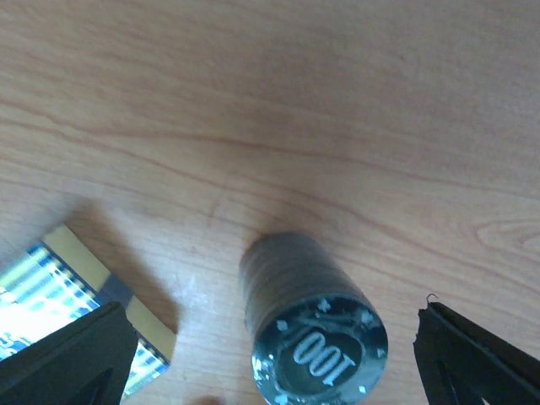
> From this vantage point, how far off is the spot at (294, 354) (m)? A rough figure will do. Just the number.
0.09
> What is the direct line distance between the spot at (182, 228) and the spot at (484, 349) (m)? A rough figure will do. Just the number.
0.10
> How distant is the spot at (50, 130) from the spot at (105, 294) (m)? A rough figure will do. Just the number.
0.06
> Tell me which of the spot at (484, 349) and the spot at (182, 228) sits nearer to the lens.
spot at (484, 349)
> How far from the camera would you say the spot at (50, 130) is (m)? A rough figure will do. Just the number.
0.12
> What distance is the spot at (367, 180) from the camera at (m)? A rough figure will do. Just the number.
0.14
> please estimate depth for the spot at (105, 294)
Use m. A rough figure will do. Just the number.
0.12
